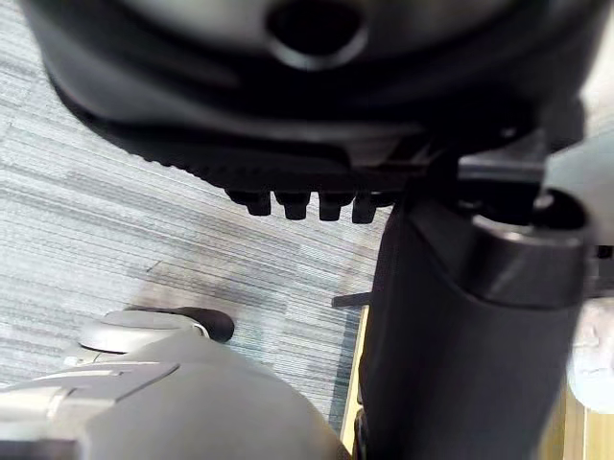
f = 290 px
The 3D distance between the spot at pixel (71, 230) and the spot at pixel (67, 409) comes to 19.6 inches.
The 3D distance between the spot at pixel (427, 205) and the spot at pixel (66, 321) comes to 22.1 inches.
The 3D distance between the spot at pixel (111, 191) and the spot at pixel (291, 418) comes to 21.2 inches.
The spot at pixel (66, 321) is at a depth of 16.8 inches.
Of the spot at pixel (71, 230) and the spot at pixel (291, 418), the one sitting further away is the spot at pixel (71, 230).
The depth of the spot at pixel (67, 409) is 2.8 inches.
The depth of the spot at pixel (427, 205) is 1.8 inches.
